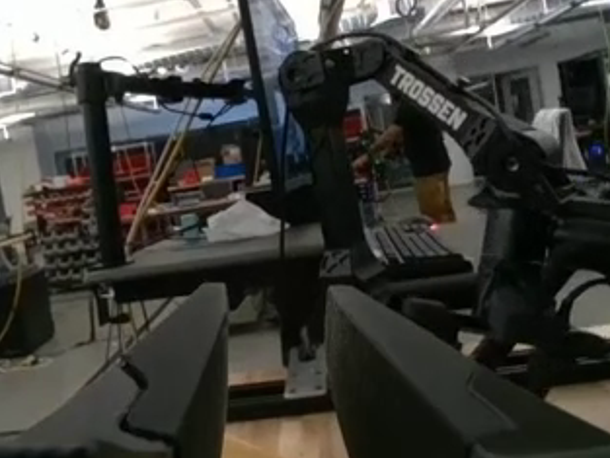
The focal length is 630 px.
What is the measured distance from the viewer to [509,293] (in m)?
0.630

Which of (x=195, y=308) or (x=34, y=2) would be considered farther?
(x=34, y=2)

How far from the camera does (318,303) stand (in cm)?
92.1

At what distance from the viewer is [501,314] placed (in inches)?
25.03

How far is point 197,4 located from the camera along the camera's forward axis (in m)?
5.006

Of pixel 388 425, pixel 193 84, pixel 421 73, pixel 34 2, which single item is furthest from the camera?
pixel 34 2

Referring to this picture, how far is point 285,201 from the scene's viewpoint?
1.266 metres

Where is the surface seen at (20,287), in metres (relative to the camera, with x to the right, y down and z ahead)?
(-1.988, 0.412, 4.203)

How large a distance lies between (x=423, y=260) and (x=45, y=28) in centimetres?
467.4

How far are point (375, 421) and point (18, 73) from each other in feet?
18.195

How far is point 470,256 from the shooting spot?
1.126 metres

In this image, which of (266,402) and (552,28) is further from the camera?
(552,28)

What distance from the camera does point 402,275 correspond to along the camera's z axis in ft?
3.637

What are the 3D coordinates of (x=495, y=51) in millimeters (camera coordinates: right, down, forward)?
(1504, -1424, 5221)

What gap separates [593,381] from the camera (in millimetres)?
746

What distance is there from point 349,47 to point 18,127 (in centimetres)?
496.5

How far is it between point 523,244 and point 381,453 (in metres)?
0.580

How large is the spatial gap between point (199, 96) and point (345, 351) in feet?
4.488

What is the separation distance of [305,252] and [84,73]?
519mm

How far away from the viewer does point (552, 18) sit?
5209mm

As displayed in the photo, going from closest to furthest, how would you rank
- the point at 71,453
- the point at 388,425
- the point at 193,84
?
the point at 71,453 → the point at 388,425 → the point at 193,84

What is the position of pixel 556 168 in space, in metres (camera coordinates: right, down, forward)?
(0.229, -0.057, 0.616)

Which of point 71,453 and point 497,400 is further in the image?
point 497,400
